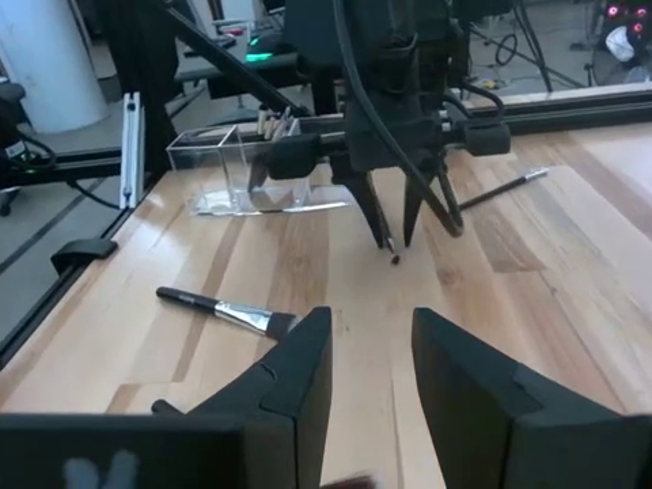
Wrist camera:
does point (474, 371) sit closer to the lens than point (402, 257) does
Yes.
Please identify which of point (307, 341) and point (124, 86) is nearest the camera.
Should be point (307, 341).
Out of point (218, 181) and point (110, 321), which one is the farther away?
Point (218, 181) is farther.
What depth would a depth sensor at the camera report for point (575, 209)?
Looks like 0.400 m.
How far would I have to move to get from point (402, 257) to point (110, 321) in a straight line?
0.239 m
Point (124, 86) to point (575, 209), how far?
The distance is about 0.528 m.
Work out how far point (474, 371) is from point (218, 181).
Estimated: 0.408 m.
